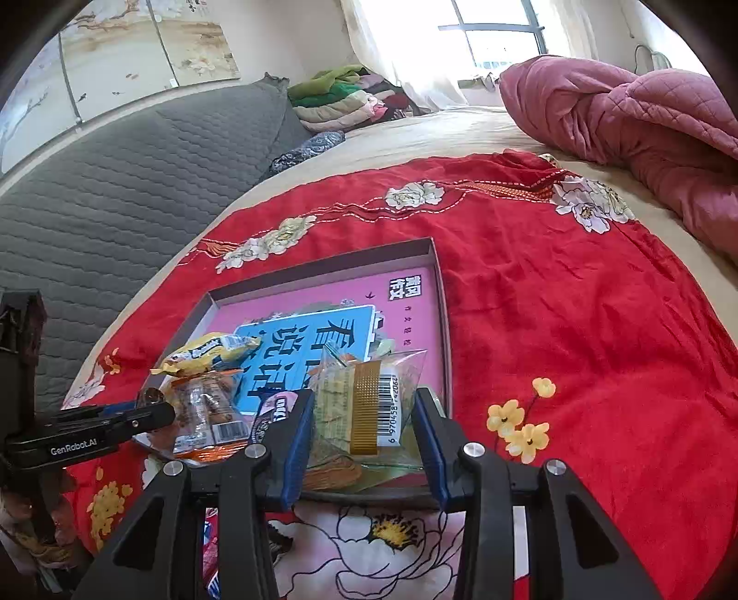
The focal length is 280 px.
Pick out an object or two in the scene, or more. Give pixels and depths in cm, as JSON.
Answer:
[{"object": "barcode label", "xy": [389, 408], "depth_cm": 10.9}]

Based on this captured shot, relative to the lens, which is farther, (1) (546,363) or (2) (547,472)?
(1) (546,363)

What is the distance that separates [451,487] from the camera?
65 mm

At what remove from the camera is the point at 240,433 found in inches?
6.94

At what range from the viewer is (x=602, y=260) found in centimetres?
20.4

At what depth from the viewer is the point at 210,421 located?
17.2cm

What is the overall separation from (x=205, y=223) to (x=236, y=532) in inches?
40.59

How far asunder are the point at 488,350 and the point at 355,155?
85.9 cm

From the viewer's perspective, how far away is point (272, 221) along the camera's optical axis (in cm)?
52.9

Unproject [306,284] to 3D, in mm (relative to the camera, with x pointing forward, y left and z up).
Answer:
(315, 68, 44)

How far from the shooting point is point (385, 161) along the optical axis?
64.3cm

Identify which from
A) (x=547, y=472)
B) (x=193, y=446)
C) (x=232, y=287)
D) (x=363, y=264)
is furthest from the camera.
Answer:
(x=232, y=287)

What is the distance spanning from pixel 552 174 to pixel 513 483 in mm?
390

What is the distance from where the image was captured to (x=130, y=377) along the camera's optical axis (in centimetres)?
31.7

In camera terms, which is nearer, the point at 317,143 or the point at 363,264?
the point at 363,264

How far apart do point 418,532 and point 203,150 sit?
48.73 inches

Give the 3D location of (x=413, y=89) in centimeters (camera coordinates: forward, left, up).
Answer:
(177.1, -39.8, 197.8)

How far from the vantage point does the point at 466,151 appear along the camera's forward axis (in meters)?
0.55
